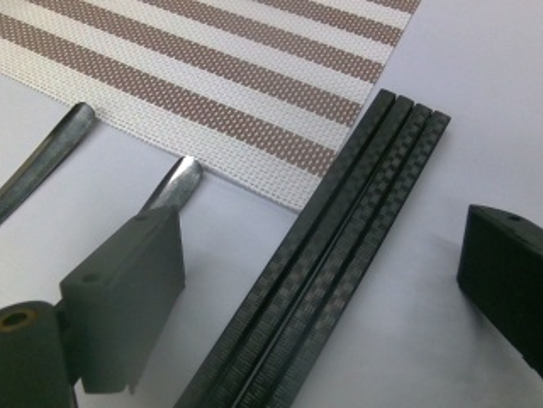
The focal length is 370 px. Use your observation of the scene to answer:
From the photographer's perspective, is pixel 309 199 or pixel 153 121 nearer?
pixel 309 199

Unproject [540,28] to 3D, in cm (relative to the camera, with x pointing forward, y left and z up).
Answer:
(14.5, -11.1, 7.2)

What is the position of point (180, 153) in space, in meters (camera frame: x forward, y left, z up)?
(0.123, 0.030, 0.017)

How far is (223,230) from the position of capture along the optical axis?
0.110m

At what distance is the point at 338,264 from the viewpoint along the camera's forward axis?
0.099m

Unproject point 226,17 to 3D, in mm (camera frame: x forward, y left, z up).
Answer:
(155, 19, 78)

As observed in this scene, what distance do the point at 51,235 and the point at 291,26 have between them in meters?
0.117

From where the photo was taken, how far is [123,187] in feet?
0.388

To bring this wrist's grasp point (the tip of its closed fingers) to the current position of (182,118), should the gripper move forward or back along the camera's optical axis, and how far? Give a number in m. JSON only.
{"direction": "forward", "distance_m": 0.019}

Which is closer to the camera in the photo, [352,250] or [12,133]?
[352,250]

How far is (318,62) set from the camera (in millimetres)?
141

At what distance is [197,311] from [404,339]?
5.4 centimetres

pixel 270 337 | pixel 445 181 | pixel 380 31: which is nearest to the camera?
pixel 270 337

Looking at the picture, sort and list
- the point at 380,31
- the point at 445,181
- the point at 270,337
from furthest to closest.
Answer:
the point at 380,31 → the point at 445,181 → the point at 270,337

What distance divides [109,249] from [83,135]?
0.250ft

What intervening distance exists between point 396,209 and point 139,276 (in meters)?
0.071

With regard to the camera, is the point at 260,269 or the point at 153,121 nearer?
the point at 260,269

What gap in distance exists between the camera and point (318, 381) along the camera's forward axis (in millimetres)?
89

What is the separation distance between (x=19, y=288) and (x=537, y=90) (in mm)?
181

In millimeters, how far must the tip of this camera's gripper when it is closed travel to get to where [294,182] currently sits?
15

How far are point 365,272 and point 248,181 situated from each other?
0.045 m

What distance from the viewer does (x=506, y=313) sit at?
7.1cm

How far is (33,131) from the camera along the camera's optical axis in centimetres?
13.1

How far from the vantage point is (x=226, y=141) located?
0.409 ft

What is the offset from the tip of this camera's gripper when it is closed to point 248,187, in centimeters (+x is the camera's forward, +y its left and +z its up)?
(0.4, 2.1, 1.1)

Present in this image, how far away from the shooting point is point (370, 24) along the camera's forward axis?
15.0 centimetres

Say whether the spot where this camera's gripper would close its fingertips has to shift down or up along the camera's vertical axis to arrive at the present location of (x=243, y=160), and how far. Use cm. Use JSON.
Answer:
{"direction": "up", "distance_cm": 2.0}
